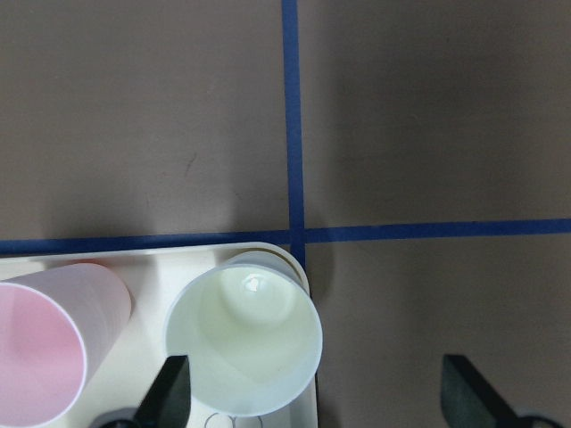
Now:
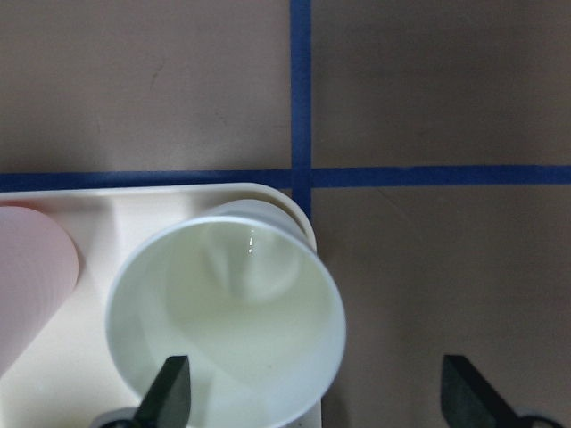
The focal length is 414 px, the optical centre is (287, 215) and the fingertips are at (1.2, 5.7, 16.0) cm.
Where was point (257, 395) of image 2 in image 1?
[265, 389]
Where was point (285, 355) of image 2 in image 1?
[283, 364]
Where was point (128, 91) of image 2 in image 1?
[169, 177]
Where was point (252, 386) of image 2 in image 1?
[261, 383]
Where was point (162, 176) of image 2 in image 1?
[193, 238]
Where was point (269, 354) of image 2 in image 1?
[271, 363]
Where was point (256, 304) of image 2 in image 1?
[264, 328]
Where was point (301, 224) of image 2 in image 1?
[296, 269]
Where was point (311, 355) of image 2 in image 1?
[300, 363]
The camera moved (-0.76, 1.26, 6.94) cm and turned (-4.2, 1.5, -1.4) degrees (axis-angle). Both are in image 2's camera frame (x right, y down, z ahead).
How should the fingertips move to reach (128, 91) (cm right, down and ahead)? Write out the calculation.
Match in image 1: (169, 177)
Lens distortion: small
With the camera's turn undone = (169, 177) rotated by (4.2, -1.5, 1.4) degrees = (157, 143)
Shift in y = 143 - 91 = 52 px
Pixels from centre = 143 - 215 = -72 px
Depth = (focal length * move down - pixels from centre * move ahead) / shift = (414 * 1.26 - (-72) * 6.94) / 52 = (521.64 - (-499.68)) / 52 = 1021.32 / 52 = 19.6 cm
Right of the camera = (x - centre x) * depth / focal length = (128 - 287) * 19.6 / 414 = -7.5 cm
Down from the camera = (y - centre y) * depth / focal length = (91 - 215) * 19.6 / 414 = -5.9 cm
From the fingertips = (right, down, depth) - fingertips = (-7.5, -5.9, 19.6) - (1.2, 5.7, 16.0) = (-8.7, -11.6, 3.6) cm
Is that point where the fingertips would close? no
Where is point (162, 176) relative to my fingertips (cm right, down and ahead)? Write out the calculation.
Match in image 1: (193, 238)
Lens distortion: small
With the camera's turn undone = (193, 238) rotated by (4.2, -1.5, 1.4) degrees = (181, 205)
Shift in y = 205 - 176 = 29 px
Pixels from centre = 205 - 215 = -10 px
Depth = (focal length * move down - pixels from centre * move ahead) / shift = (414 * 1.26 - (-10) * 6.94) / 29 = (521.64 - (-69.4)) / 29 = 591.04 / 29 = 20.4 cm
Right of the camera = (x - centre x) * depth / focal length = (162 - 287) * 20.4 / 414 = -6.2 cm
Down from the camera = (y - centre y) * depth / focal length = (176 - 215) * 20.4 / 414 = -1.9 cm
From the fingertips = (right, down, depth) - fingertips = (-6.2, -1.9, 20.4) - (1.2, 5.7, 16.0) = (-7.4, -7.6, 4.4) cm
Is that point where the fingertips would close? no
